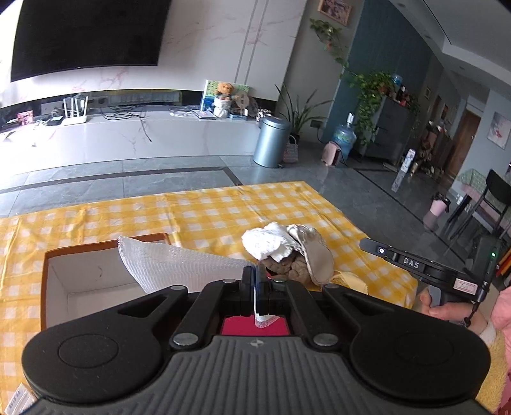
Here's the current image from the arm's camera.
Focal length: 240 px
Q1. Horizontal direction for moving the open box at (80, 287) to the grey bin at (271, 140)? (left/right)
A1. right

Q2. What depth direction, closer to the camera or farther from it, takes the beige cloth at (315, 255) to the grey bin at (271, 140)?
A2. farther

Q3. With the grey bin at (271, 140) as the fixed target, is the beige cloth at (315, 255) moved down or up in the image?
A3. up

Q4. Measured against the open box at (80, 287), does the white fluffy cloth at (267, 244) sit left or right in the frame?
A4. right

